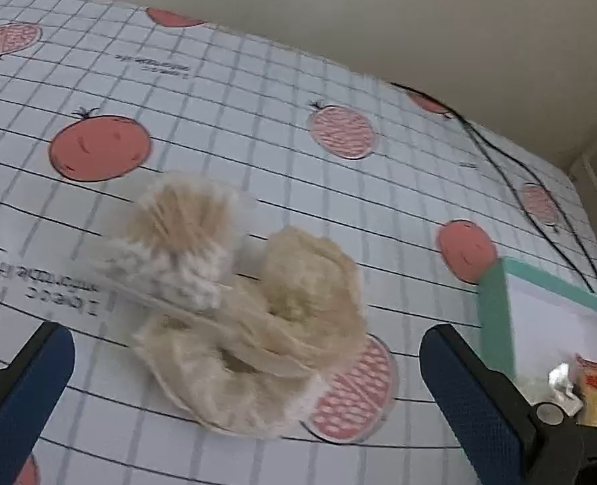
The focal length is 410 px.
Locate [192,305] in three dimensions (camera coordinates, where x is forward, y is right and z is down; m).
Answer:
(0.182, -0.048, 0.029)

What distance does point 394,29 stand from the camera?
44.7cm

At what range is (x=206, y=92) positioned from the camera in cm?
31.0

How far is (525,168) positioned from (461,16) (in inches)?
7.83

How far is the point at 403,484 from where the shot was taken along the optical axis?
19.6 cm

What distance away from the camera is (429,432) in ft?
0.723

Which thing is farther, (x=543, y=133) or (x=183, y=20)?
(x=543, y=133)

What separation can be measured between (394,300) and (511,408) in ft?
0.621

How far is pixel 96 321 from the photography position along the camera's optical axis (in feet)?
0.612

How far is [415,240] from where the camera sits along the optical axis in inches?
11.87

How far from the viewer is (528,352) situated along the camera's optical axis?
27.9 centimetres

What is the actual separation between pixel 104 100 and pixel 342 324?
0.230 meters

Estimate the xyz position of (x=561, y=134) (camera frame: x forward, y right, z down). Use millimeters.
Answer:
(536, 423, -157)

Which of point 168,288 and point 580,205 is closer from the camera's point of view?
point 168,288

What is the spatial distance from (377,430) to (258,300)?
0.334ft

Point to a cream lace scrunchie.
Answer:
(267, 352)

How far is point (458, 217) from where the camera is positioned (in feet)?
1.109

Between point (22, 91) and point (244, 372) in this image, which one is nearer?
point (244, 372)
